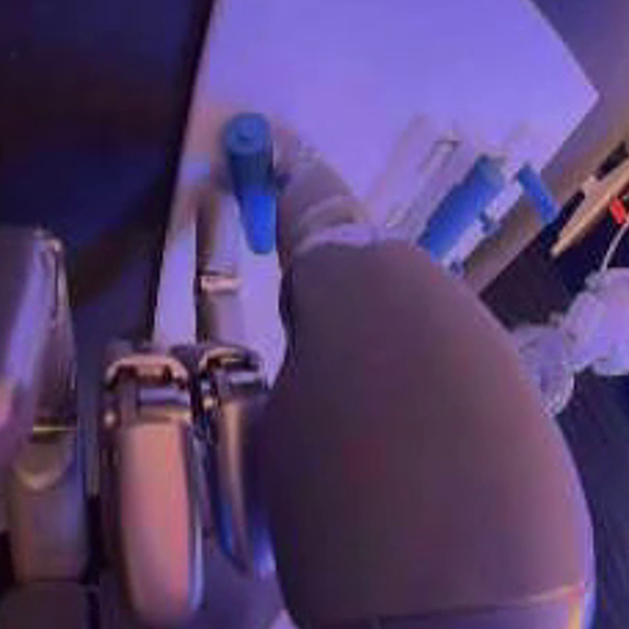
what is distance of pixel (500,139) to the camera Answer: From where the picture was taken, pixel (500,139) is about 9.0 inches away.
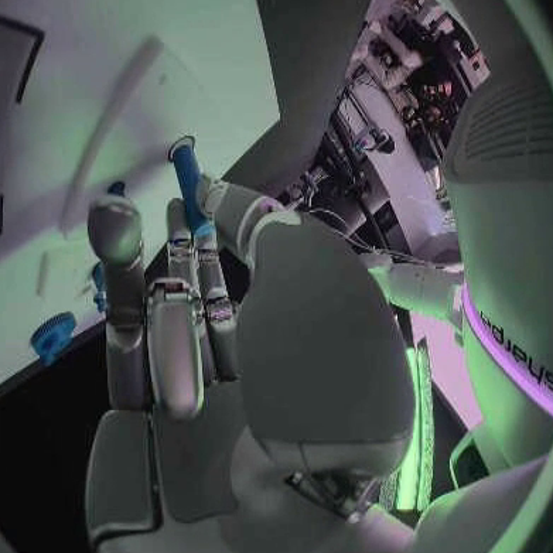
what is distance of pixel (164,154) to the camera Answer: From where the picture was taken, pixel (164,154) is about 4.0 inches away.
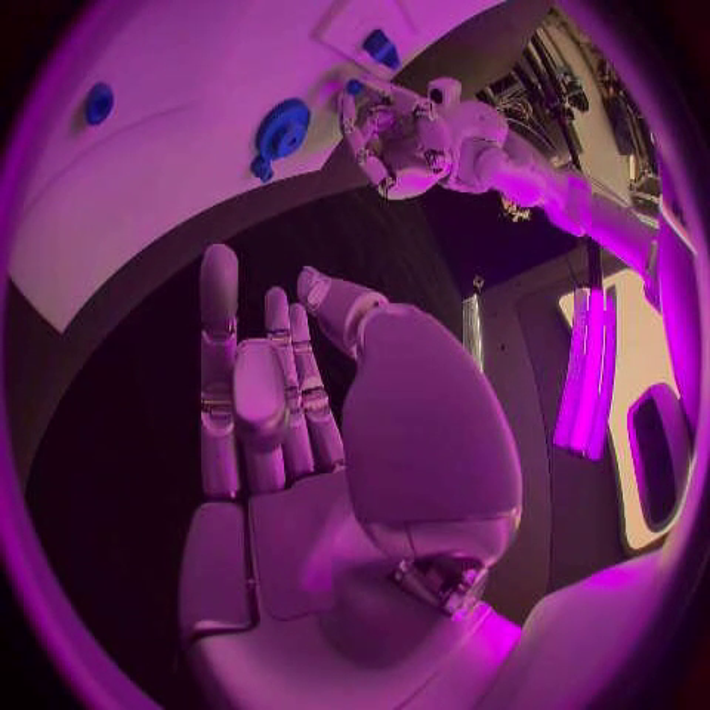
what is distance of pixel (224,156) to the camera Answer: From where the picture was taken, pixel (224,156) is about 4.8 inches away.
